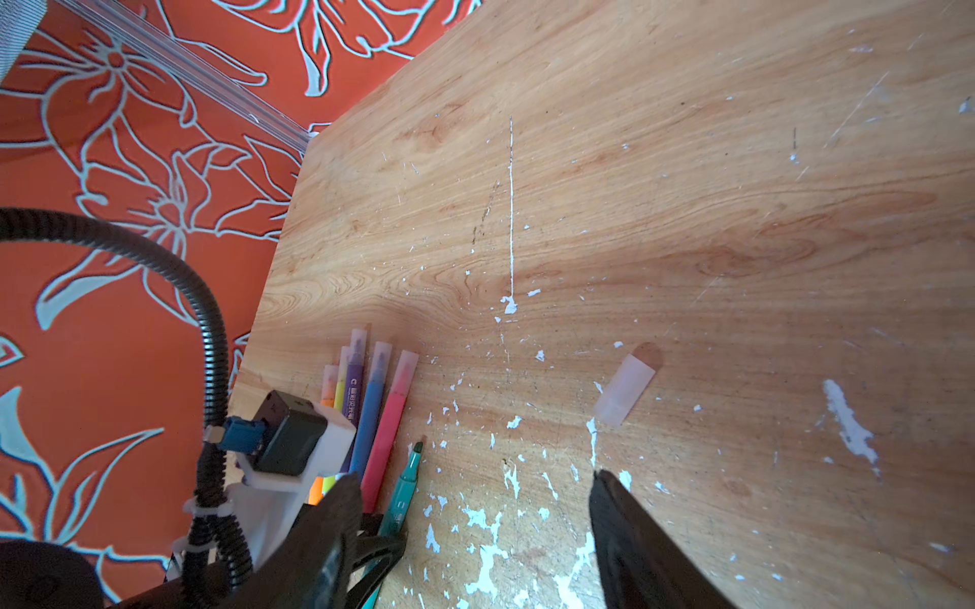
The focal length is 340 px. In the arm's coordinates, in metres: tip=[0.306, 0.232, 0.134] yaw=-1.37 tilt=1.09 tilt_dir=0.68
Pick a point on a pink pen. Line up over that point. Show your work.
Pink pen: pixel (408, 358)
Where the gripper would land: (623, 477)
Error right in the image ≈ -0.163 m
Error up in the image ≈ 0.085 m
Image right, in the arm's axes = (cos(yaw), sin(yaw)) = (cos(-1.37), sin(-1.37)) = (0.199, -0.980)
Image up, in the arm's axes = (-sin(yaw), cos(yaw)) = (0.980, 0.199)
Move = error right * image right + error up * image up = -0.163 * (0.199, -0.980) + 0.085 * (0.980, 0.199) = (0.051, 0.177) m
Target = tip + move = (0.306, 0.232) + (0.051, 0.177) = (0.357, 0.409) m
Length of the move = sqrt(0.051^2 + 0.177^2) = 0.184 m
Lined up already (within 0.02 m)? 0.184 >= 0.02, so no
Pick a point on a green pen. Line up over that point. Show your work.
Green pen: pixel (394, 516)
Where the gripper would land: (623, 477)
Error right in the image ≈ -0.171 m
Error up in the image ≈ -0.026 m
Image right, in the arm's axes = (cos(yaw), sin(yaw)) = (cos(-1.37), sin(-1.37)) = (0.199, -0.980)
Image up, in the arm's axes = (-sin(yaw), cos(yaw)) = (0.980, 0.199)
Move = error right * image right + error up * image up = -0.171 * (0.199, -0.980) + (-0.026) * (0.980, 0.199) = (-0.060, 0.162) m
Target = tip + move = (0.306, 0.232) + (-0.060, 0.162) = (0.246, 0.394) m
Length of the move = sqrt((-0.060)^2 + 0.162^2) = 0.173 m
Lined up already (within 0.02 m)? 0.173 >= 0.02, so no
